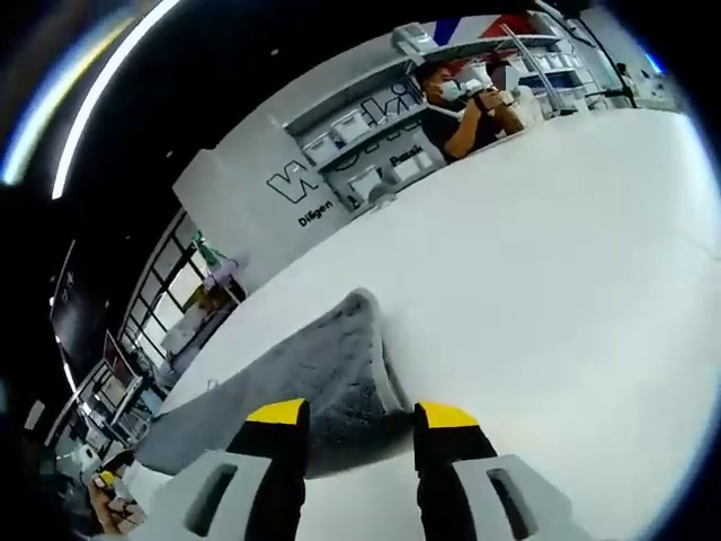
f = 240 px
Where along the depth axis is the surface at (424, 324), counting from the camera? Looks like 180 mm.
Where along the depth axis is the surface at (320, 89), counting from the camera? Looks like 2024 mm.
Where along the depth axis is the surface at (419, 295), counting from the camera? Looks like 217 mm.
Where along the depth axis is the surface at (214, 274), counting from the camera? Looks like 2144 mm.
